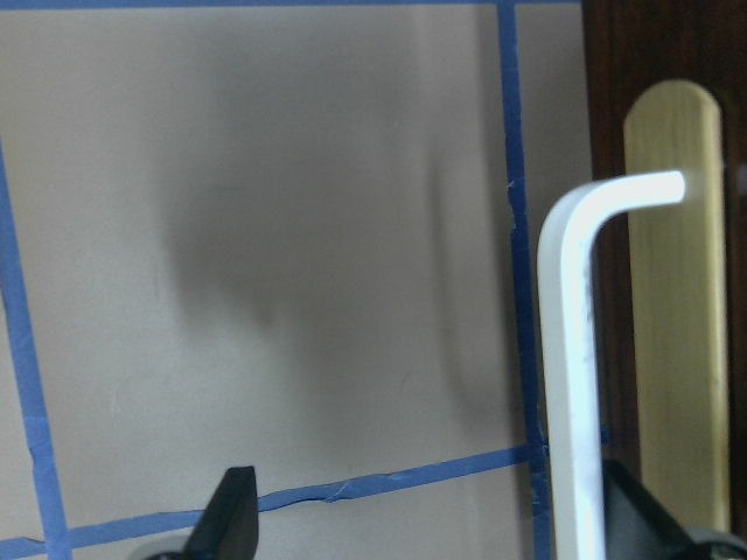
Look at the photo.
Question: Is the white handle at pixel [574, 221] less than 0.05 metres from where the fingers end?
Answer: No

